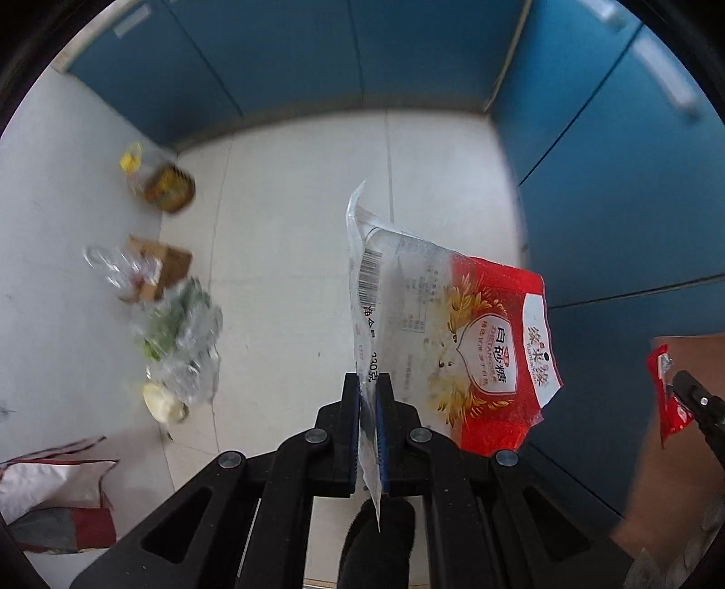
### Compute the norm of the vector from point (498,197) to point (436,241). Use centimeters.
Looks like 25.4 centimeters.

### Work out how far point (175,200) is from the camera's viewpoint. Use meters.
That's 0.776 meters.

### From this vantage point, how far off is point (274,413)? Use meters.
Point (274,413) sits about 0.752 meters away.

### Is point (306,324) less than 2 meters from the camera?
Yes.

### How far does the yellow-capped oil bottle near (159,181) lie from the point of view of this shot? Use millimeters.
It's 668 millimeters away.

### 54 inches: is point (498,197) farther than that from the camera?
No.

